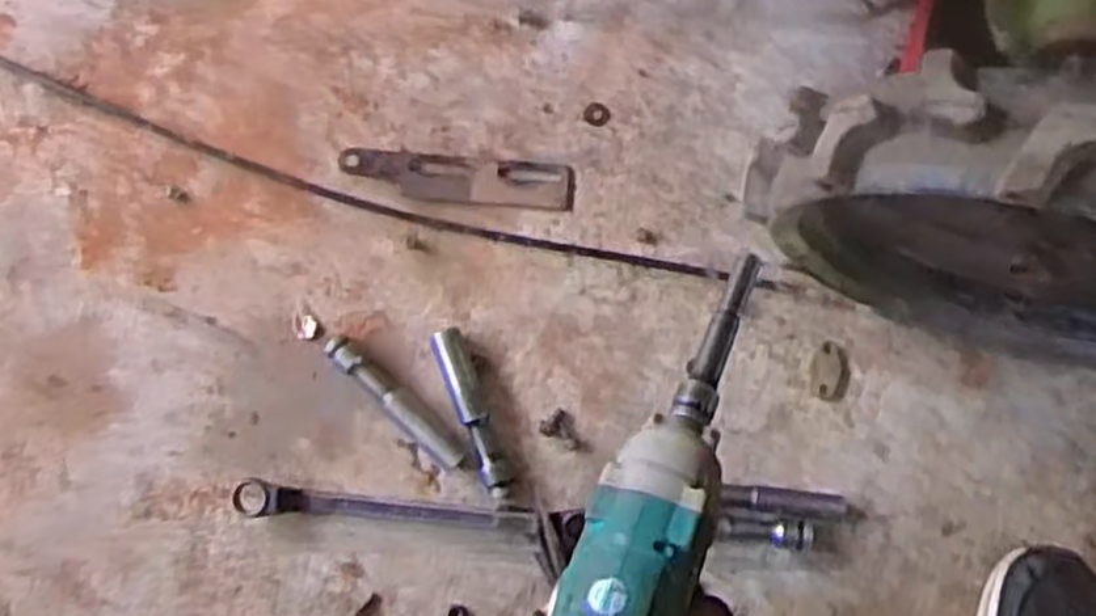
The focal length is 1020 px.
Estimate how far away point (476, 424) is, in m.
0.74
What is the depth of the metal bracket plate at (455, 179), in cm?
76.7
